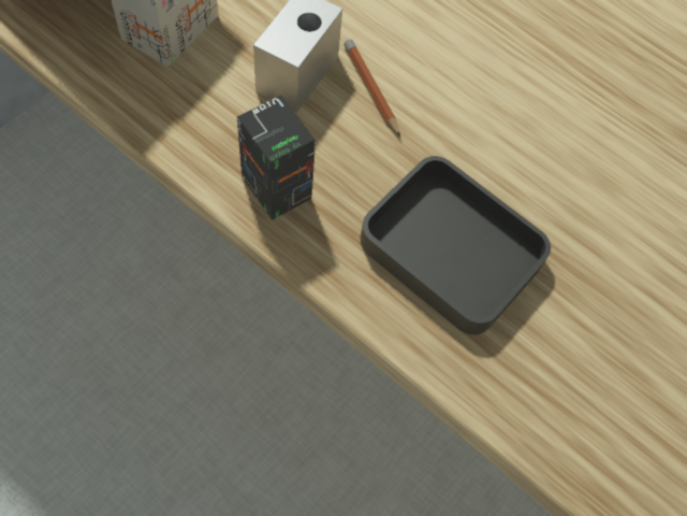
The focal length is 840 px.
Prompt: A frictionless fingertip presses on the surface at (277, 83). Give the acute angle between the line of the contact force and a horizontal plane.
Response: About 0°.

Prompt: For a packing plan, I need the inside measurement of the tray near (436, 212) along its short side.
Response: About 99 millimeters.

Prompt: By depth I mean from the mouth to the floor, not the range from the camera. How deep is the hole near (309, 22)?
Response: About 19 millimeters.

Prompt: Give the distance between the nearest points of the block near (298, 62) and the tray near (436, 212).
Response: About 126 millimeters.

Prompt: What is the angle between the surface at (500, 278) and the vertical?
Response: About 90°.

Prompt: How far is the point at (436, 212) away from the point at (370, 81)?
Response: About 149 millimeters.

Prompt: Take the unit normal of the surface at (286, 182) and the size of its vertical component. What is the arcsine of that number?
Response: About 0°.

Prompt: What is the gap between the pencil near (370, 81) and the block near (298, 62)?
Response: About 9 millimeters.

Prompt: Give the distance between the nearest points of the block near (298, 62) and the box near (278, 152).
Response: About 51 millimeters.

